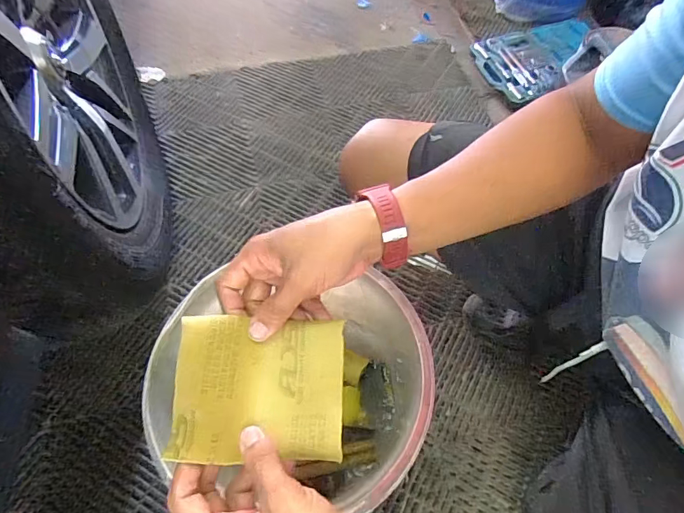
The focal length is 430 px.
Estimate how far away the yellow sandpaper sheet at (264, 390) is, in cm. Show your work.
Edges: (174, 390), (342, 390)
Actual span ≈ 13.2 cm
Apparent span = 342 − 174 = 168 px
Depth = focal length × actual span ÷ apparent span = 430 × 13.2 ÷ 168 = 33.8 cm
